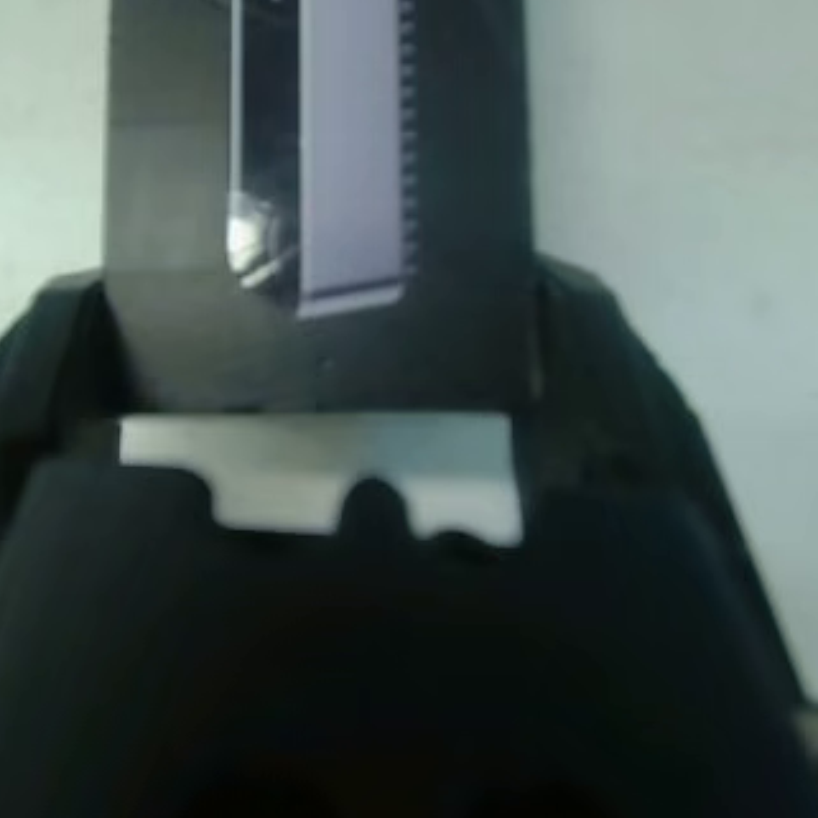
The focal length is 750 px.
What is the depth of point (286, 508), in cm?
12.9
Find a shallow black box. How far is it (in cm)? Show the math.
Position in the image: (319, 197)
Opposite edges: (110, 68), (523, 68)
Apparent size = 523 - 110 = 413 px
Actual size ≈ 5.6 cm
Distance = focal length * actual size / apparent size = 750 * 5.6 / 413 = 10.2 cm
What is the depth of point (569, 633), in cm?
4.9
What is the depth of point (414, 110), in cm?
9.9
